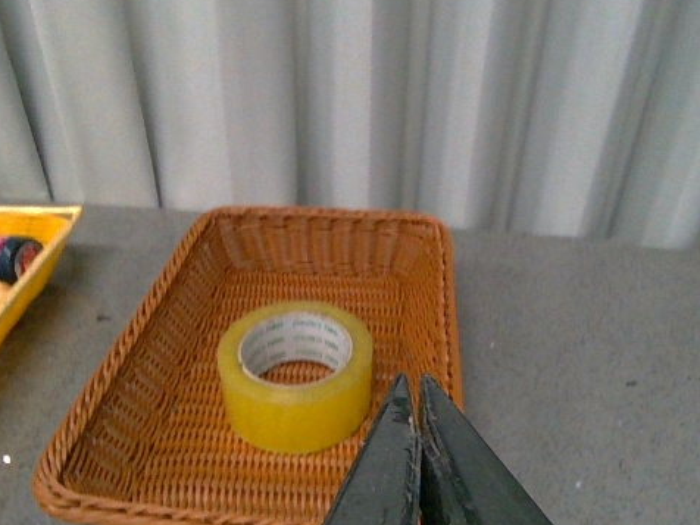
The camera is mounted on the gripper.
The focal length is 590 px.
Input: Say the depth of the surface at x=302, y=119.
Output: 67.6cm
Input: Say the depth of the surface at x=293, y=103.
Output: 65.4cm
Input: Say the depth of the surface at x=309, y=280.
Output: 58.8cm
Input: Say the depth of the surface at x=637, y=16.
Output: 55.4cm
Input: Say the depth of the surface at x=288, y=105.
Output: 65.2cm
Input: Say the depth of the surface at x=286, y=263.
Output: 60.1cm
